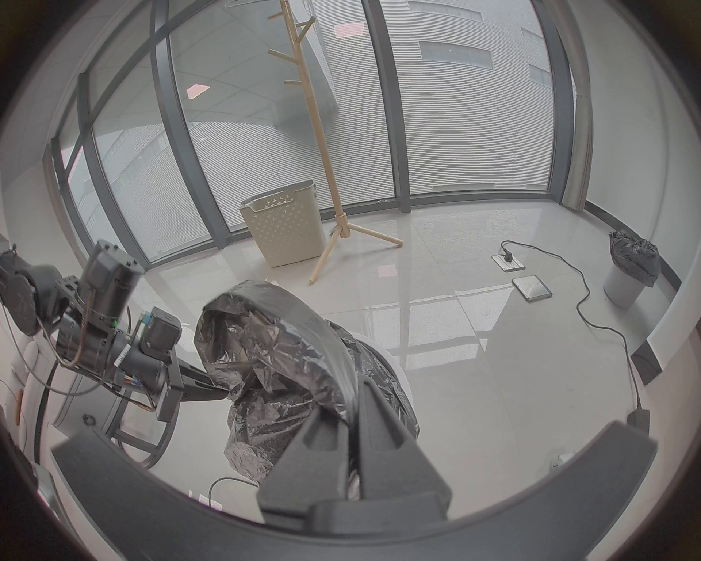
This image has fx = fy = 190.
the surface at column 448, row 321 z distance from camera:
53.2 centimeters
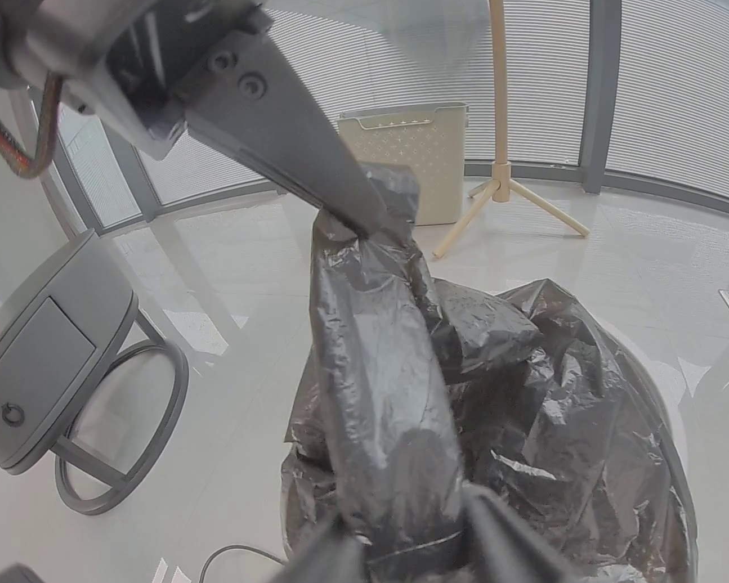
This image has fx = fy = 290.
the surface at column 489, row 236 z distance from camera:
80.4 centimeters
